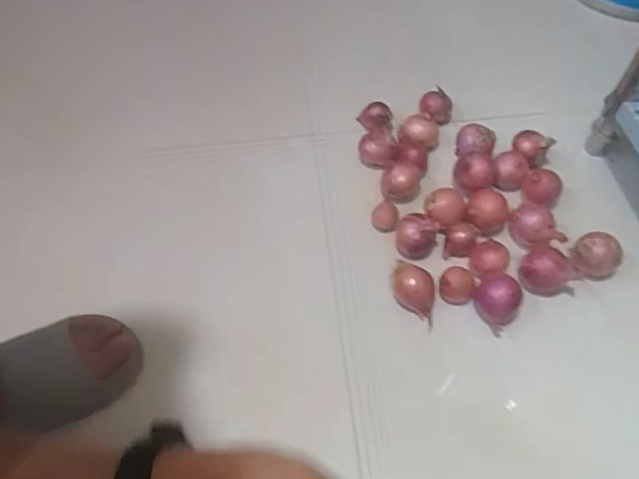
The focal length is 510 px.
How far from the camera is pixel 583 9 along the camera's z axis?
1.002 meters

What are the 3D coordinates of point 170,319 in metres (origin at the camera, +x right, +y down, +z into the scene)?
(-0.173, 0.093, 0.589)

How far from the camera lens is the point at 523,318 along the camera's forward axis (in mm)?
613

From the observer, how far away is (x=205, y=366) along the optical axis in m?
0.602

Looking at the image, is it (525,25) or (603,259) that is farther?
(525,25)

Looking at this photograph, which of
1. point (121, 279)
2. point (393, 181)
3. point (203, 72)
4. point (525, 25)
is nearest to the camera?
point (121, 279)

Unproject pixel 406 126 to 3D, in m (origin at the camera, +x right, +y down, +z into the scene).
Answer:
(0.126, -0.164, 0.737)

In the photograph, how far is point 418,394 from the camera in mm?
604

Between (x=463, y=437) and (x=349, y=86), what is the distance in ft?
3.014

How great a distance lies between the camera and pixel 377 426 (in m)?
0.606

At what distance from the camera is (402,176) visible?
2.245ft

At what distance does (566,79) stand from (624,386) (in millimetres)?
814

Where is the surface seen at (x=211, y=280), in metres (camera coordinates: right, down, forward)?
(-0.120, 0.046, 0.569)

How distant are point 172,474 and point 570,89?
117.9 cm

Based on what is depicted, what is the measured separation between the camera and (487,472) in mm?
575

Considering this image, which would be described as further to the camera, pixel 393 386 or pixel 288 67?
pixel 288 67

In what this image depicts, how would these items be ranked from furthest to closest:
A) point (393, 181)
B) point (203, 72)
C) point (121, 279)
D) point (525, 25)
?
point (525, 25), point (203, 72), point (393, 181), point (121, 279)

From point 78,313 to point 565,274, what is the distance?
561mm

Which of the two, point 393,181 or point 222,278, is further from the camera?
point 393,181

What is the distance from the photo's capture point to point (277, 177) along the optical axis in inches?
25.30

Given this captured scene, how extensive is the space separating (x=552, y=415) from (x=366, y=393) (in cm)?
20.7

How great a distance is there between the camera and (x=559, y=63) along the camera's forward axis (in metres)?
1.118

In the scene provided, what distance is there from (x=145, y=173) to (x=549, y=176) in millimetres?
530
